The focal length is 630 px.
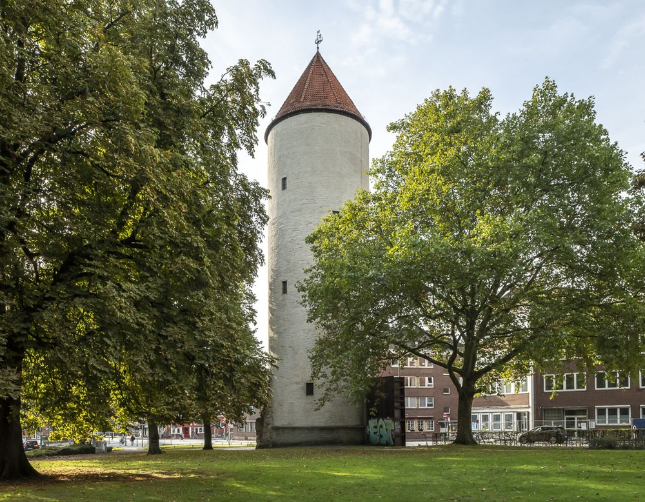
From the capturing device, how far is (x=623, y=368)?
1133 inches

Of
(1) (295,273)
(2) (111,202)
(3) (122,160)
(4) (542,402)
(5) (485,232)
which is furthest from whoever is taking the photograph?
(4) (542,402)

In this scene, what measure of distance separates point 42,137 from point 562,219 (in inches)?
893

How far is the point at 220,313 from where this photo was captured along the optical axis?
18.0m

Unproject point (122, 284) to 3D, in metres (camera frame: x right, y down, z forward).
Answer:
(-4.76, 0.81, 15.02)

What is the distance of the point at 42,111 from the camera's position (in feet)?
47.5

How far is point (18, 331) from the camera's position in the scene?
14.4m

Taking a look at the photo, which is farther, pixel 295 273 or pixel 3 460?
pixel 295 273

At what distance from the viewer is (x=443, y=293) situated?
2881 centimetres

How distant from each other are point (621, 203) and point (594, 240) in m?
2.27

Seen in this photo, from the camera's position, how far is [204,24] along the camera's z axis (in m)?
21.3

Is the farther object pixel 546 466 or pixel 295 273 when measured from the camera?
pixel 295 273

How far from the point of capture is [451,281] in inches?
1049

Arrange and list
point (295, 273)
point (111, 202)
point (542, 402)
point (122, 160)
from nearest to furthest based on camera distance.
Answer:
point (122, 160) → point (111, 202) → point (295, 273) → point (542, 402)

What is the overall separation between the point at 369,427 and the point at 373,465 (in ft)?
62.7

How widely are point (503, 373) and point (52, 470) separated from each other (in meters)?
24.2

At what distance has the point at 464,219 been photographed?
29766mm

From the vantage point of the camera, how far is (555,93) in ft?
104

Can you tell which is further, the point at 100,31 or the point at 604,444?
the point at 604,444

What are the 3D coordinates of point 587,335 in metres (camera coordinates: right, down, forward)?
(12.10, 3.85, 28.80)

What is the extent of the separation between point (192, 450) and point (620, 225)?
29.7 metres

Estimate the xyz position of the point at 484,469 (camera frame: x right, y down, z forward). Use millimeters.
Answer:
(4665, 6278, 18125)

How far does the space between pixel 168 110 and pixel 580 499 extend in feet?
48.0
